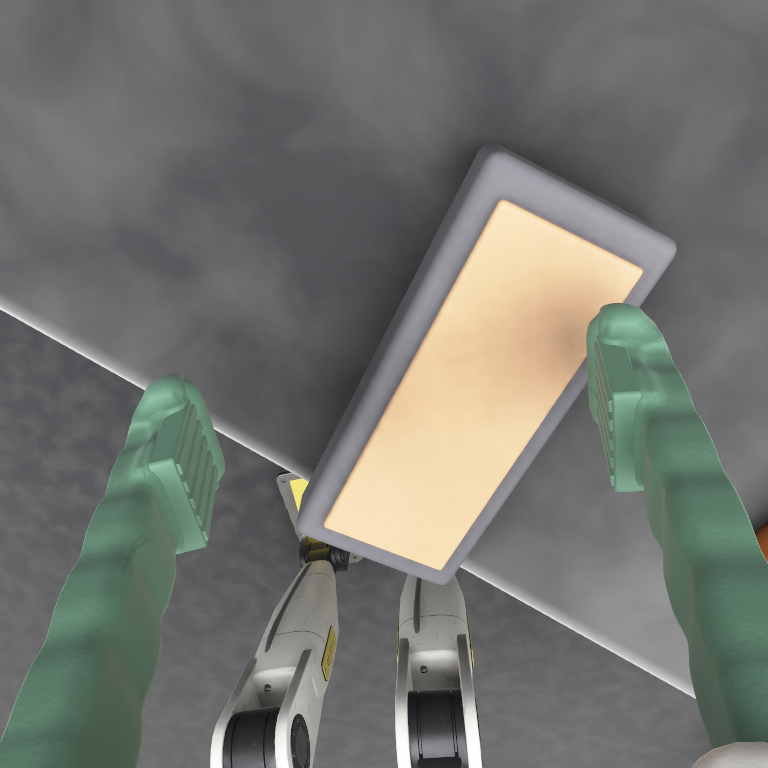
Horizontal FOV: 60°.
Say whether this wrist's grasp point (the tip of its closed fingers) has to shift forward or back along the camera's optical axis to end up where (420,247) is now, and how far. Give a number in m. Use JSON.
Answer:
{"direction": "forward", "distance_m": 0.025}

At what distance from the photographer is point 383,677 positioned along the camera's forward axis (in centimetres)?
142.7

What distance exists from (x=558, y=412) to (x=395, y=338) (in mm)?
56

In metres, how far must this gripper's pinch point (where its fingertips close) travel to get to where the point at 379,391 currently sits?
0.023

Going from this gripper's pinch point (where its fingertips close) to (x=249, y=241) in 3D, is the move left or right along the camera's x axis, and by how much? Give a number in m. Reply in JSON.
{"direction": "left", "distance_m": 0.044}

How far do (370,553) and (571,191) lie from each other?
13.4cm

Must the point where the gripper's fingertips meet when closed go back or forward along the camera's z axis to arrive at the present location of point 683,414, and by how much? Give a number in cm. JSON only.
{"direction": "back", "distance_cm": 5.0}

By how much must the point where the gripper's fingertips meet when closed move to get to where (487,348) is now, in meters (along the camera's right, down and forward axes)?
(0.027, -0.014, 0.012)

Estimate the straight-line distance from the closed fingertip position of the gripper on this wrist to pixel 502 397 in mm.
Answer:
38

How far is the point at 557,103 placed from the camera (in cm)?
18.2

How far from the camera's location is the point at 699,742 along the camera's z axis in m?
1.514

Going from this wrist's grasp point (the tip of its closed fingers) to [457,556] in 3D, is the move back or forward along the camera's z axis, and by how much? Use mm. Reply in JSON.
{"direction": "forward", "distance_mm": 52}

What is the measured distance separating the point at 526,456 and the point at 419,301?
0.063 metres

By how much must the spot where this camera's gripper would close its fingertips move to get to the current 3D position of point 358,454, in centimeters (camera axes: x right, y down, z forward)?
(-1.1, 1.9, 3.3)

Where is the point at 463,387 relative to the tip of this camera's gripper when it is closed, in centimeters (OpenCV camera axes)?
(2.0, -0.2, 1.8)

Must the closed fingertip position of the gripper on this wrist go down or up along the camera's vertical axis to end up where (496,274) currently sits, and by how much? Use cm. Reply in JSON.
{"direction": "up", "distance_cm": 3.3}

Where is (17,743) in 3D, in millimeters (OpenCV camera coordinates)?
(-48, 47, 86)

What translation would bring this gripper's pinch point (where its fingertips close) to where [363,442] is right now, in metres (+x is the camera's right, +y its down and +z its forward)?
(-0.010, 0.015, 0.031)

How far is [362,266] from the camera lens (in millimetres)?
204

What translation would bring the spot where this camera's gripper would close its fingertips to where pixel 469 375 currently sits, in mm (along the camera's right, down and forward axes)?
(22, -6, 16)
